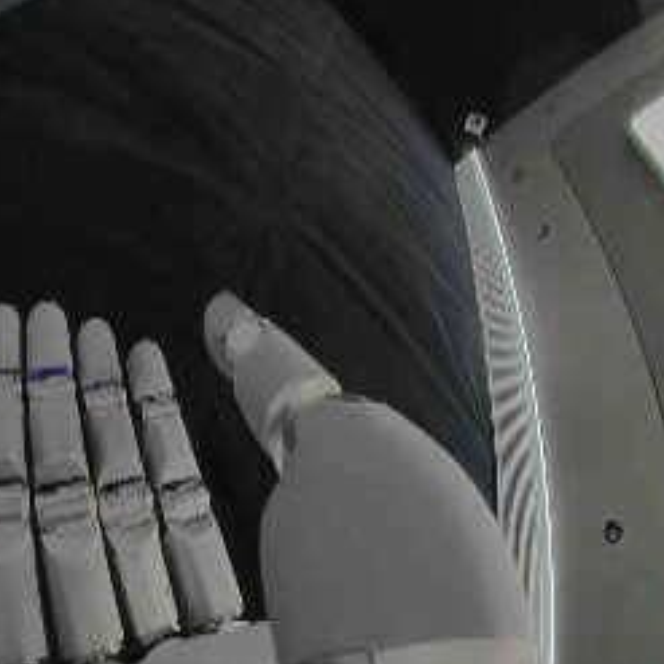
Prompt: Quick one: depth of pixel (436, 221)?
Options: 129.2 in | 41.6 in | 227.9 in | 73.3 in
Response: 73.3 in

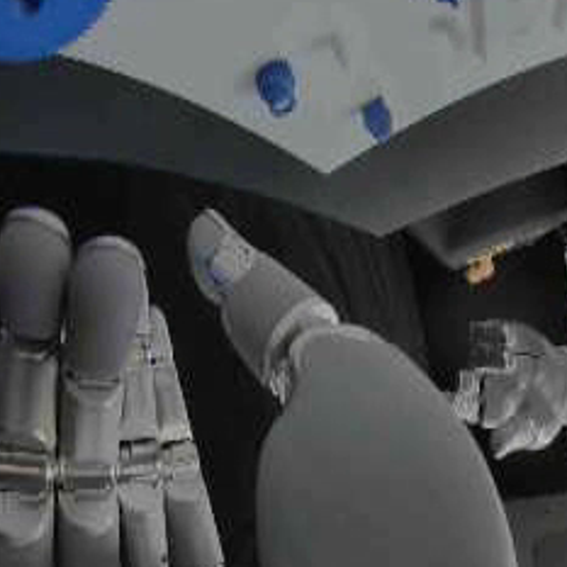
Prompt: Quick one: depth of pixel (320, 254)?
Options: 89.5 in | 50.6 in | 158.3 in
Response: 50.6 in

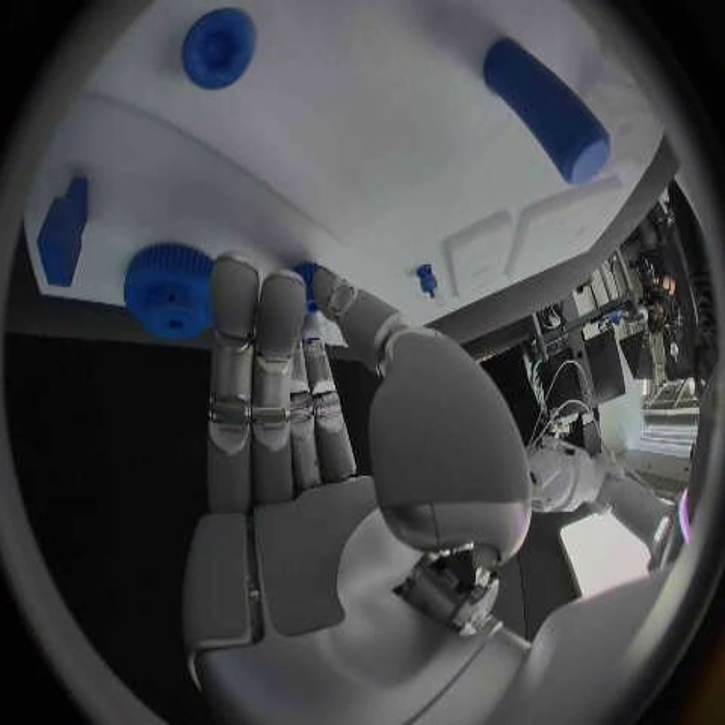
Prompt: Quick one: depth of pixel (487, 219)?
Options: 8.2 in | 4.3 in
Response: 4.3 in

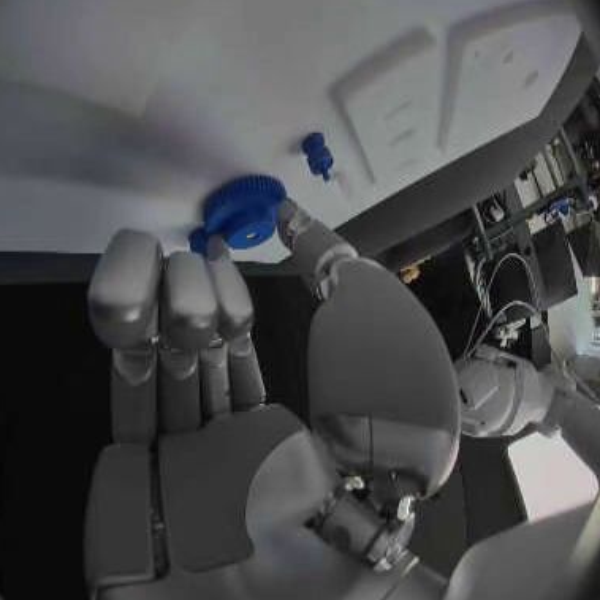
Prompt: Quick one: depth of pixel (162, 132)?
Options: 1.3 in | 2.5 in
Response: 2.5 in

